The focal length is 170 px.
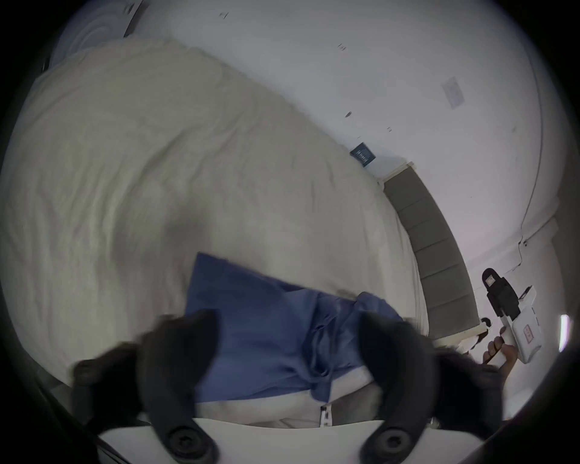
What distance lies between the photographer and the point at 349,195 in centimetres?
56.2

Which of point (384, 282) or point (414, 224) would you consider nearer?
point (384, 282)

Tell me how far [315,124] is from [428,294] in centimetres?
110.6

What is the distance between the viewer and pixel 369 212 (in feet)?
2.082

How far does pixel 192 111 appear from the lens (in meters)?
0.252

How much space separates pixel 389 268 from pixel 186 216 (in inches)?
24.67

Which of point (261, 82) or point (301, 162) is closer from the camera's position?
point (301, 162)

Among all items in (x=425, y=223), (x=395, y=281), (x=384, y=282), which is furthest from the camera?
(x=425, y=223)

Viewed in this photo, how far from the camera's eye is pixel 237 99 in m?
0.389

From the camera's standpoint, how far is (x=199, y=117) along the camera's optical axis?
258 millimetres

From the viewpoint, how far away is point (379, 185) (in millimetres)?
1146

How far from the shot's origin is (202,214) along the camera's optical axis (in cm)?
19.8

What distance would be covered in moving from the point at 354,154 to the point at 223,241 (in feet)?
3.920

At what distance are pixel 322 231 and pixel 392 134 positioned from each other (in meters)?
1.093

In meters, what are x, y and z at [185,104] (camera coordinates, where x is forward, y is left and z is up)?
(0.245, 0.217, 0.264)

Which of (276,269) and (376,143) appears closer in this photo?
(276,269)

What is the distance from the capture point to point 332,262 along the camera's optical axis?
34.5 cm

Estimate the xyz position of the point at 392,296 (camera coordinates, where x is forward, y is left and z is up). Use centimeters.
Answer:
(49.5, -34.9, -21.6)

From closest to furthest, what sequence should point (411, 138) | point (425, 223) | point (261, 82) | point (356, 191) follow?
point (356, 191)
point (261, 82)
point (425, 223)
point (411, 138)

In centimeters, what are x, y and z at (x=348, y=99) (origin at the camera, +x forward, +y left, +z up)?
(78.5, -34.4, 79.6)

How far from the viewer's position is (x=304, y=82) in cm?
72.2

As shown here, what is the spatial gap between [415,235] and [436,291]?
0.340 meters

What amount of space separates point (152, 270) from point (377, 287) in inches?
20.01
